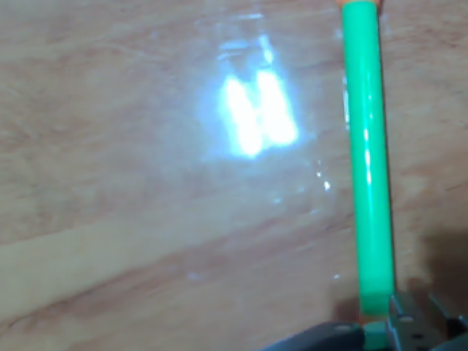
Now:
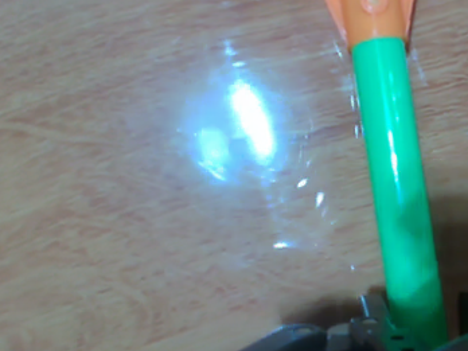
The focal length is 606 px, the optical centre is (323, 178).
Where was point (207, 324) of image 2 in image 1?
[233, 189]
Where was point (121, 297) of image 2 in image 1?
[176, 166]
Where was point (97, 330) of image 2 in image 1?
[158, 187]
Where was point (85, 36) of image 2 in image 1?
out of view
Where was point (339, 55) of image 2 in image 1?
[334, 13]
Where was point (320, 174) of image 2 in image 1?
[316, 93]
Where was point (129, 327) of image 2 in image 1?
[180, 187]
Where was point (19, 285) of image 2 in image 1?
[108, 153]
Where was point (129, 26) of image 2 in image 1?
out of view
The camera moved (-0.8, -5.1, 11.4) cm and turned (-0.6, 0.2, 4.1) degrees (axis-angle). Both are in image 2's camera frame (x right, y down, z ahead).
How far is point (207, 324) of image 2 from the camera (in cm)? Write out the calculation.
In image 1: (233, 189)
Lens distortion: small
Without the rotation = (233, 189) rotated by (0.6, -0.2, -4.1) degrees = (232, 189)
Parallax in y = 189 - 324 = -135 px
Pixels from centre = 189 - 178 = 11 px
Depth = (focal length * move down - pixels from centre * move ahead) / parallax = (606 * (-5.1) - 11 * 11.4) / (-135) = (-3090.6 - 125.4) / (-135) = -3216 / (-135) = 23.8 cm
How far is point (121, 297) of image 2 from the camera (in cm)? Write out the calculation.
In image 1: (176, 166)
Lens distortion: small
Without the rotation = (176, 166) rotated by (0.6, -0.2, -4.1) degrees = (173, 170)
Parallax in y = 170 - 297 = -127 px
Pixels from centre = 170 - 178 = -8 px
Depth = (focal length * move down - pixels from centre * move ahead) / parallax = (606 * (-5.1) - (-8) * 11.4) / (-127) = (-3090.6 - (-91.2)) / (-127) = -2999.4 / (-127) = 23.6 cm
